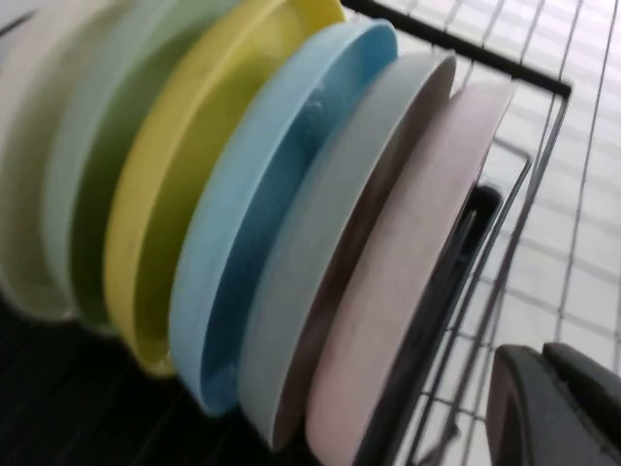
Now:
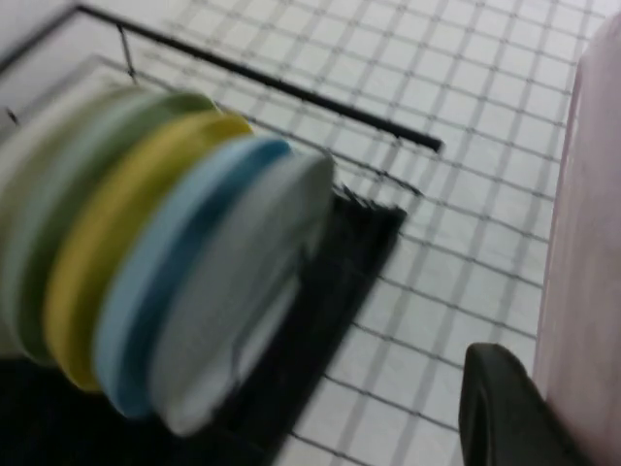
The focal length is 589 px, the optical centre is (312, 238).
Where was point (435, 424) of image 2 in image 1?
hidden
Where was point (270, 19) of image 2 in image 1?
out of view
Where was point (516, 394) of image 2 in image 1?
on the gripper
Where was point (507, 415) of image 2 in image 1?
on the gripper
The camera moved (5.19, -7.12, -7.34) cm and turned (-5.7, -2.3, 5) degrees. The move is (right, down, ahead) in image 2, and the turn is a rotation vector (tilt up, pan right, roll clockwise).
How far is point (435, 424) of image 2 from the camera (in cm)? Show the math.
Same point in image 1: hidden, so can't triangulate
Depth ≈ 41.7 cm
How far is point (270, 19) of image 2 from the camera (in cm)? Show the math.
Same point in image 1: out of view, so can't triangulate
Depth ≈ 65.1 cm
